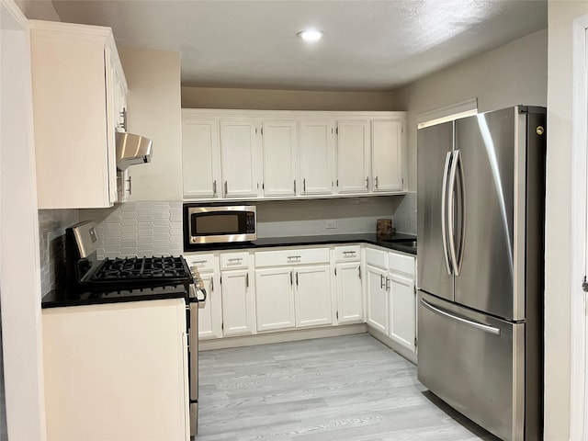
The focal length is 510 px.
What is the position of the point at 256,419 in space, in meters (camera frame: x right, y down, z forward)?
(-0.23, 1.23, 3.14)

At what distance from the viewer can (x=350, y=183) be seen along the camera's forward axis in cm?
502

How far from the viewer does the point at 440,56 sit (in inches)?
154

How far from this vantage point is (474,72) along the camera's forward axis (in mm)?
4012

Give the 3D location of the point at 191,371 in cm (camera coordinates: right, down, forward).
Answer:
(-58, 85, 286)

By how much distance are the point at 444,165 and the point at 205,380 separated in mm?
2321

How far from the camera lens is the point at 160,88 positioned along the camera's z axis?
145 inches

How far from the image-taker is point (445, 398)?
10.3 ft

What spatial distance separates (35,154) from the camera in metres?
2.12

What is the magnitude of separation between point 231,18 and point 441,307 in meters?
2.15

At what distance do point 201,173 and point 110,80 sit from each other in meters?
2.28

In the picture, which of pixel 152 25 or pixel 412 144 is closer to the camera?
pixel 152 25

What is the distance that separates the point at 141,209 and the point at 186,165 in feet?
2.91

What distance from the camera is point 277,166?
4.80 m

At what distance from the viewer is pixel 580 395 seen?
7.70ft

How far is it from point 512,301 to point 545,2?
5.41ft

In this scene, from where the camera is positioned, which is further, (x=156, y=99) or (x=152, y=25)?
(x=156, y=99)

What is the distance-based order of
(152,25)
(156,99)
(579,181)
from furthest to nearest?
(156,99)
(152,25)
(579,181)

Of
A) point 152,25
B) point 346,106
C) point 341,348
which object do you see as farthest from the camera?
point 346,106

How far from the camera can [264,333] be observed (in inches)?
183

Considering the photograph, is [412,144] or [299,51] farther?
[412,144]

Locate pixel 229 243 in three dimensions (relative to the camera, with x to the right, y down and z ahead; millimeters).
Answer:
(-591, 205, 4621)

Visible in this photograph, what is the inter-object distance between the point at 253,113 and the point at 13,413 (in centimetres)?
326
